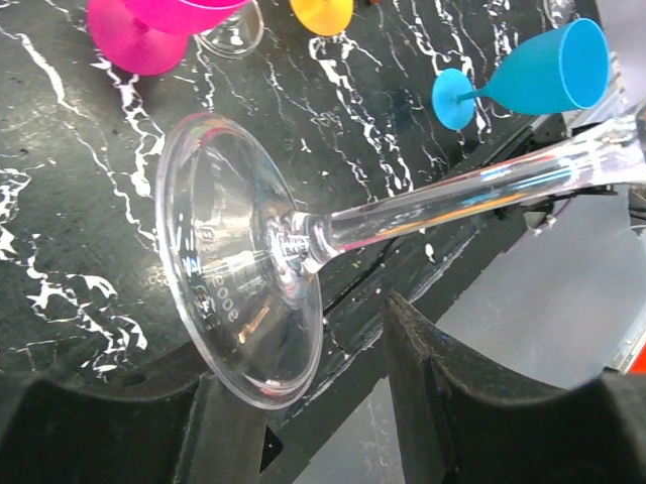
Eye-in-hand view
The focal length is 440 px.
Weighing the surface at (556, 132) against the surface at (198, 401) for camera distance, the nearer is the surface at (198, 401).
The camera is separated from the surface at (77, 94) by 33.6 centimetres.
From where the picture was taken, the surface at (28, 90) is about 32.1 centimetres away.
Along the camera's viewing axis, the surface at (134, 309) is 37.2 centimetres out.
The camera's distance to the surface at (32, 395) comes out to 3.4 centimetres.
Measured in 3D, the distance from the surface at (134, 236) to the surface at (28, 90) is 12.9 centimetres.
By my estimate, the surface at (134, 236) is 36.7 centimetres from the camera.
